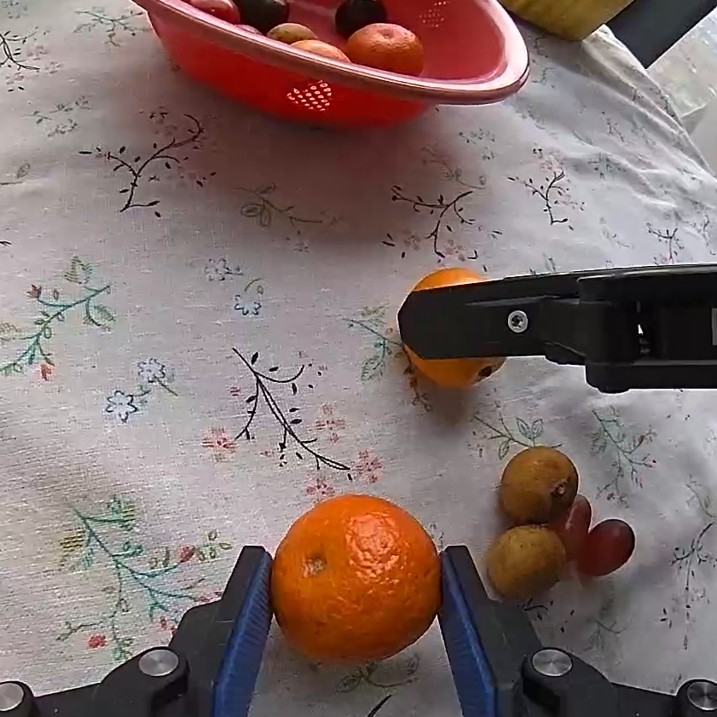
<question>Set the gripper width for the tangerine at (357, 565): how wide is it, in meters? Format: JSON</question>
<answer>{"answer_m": 0.037}</answer>
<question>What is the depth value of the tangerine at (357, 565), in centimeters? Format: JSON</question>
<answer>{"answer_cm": 10.6}</answer>
